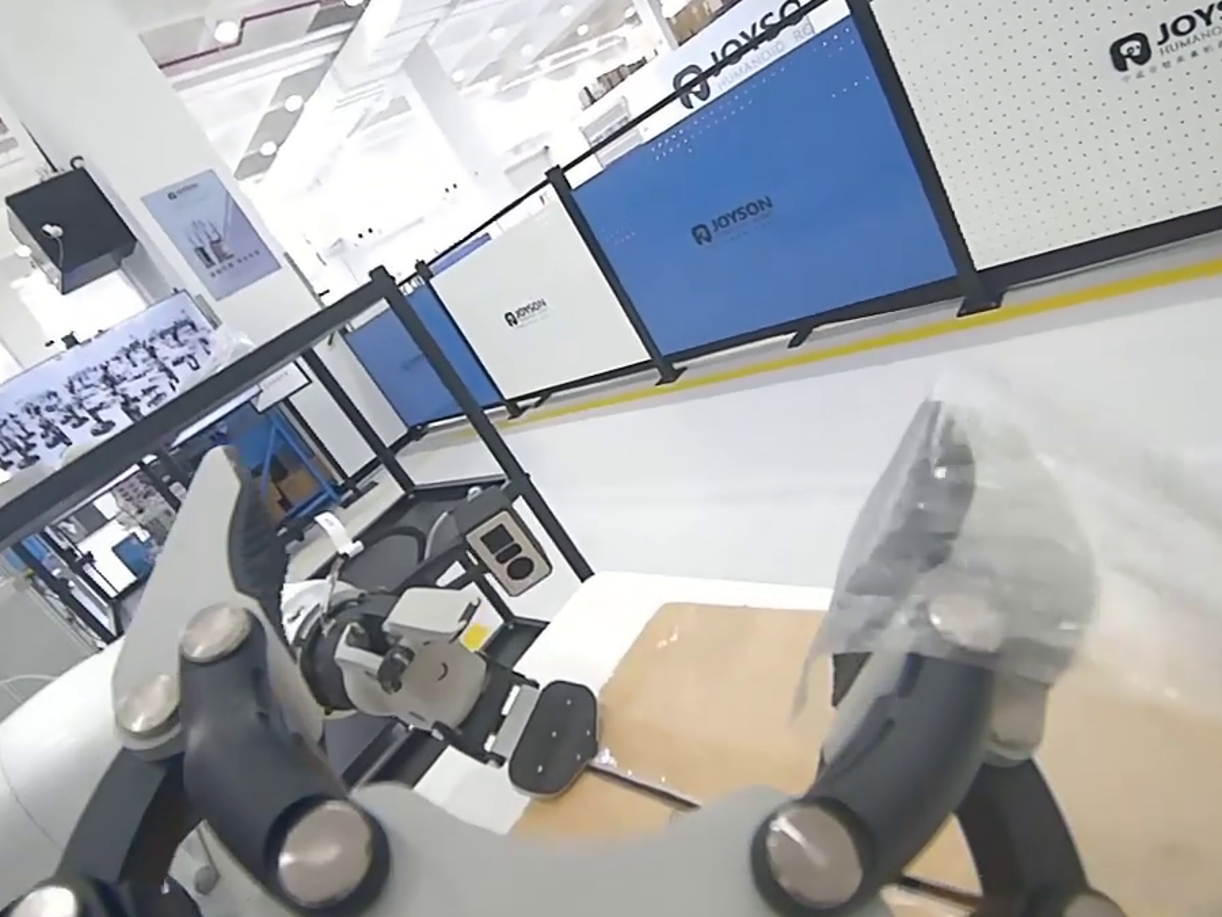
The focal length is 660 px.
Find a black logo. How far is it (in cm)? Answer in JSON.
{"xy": [724, 223], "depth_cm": 234.0}
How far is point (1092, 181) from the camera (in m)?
1.690
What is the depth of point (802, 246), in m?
2.241
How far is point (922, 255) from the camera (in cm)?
203.9
